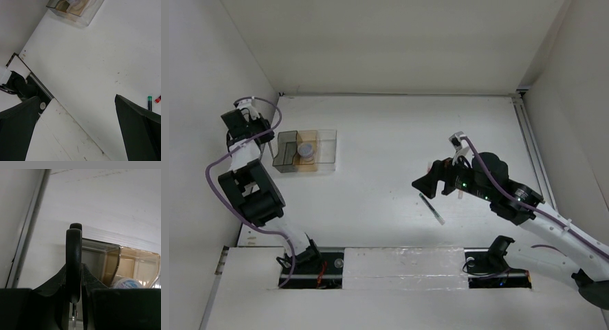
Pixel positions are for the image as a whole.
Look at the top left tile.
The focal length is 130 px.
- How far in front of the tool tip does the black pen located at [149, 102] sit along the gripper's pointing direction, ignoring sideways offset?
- Estimated 0.093m.
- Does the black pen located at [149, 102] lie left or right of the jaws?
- Right, no doubt.
